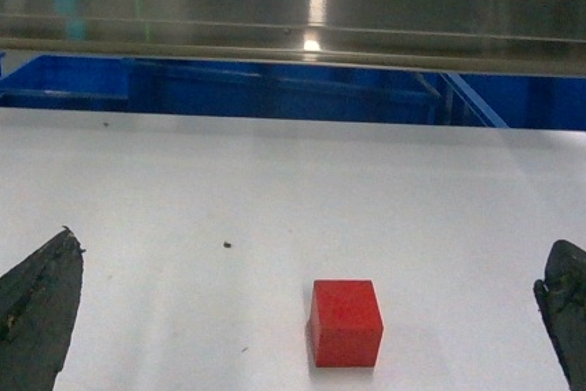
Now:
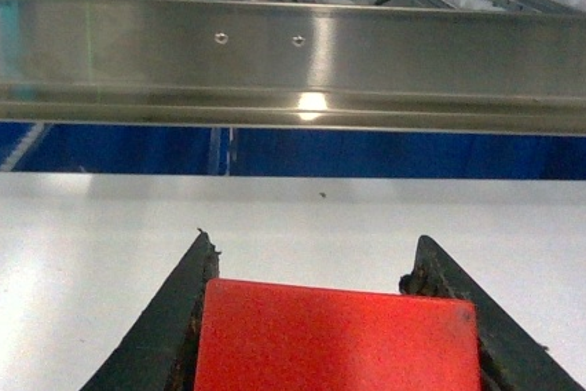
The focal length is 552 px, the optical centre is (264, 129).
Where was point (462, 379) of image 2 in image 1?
on the gripper
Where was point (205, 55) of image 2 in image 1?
out of view
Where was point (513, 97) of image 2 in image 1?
[253, 24]
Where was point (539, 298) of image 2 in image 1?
[257, 208]
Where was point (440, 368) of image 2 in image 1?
on the gripper
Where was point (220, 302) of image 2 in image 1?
on the gripper
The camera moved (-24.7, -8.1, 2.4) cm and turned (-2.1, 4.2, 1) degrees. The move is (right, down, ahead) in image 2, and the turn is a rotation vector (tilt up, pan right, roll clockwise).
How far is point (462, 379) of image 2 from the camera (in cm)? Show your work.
Match in image 1: it moves with the camera, so can't triangulate
Depth by eye ≈ 7.4 cm
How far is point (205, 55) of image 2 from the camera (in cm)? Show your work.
Match in image 1: out of view, so can't triangulate
Depth by eye ≈ 41.3 cm
